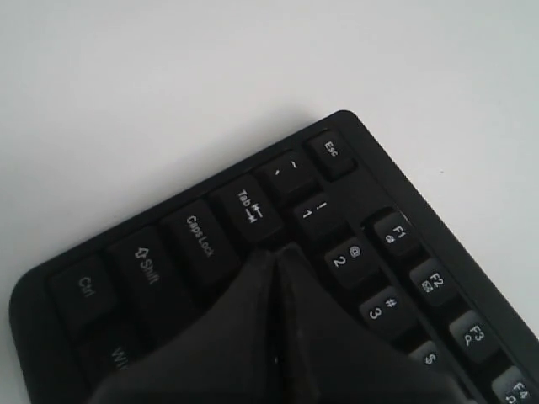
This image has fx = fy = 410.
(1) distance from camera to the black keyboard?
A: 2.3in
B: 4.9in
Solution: B
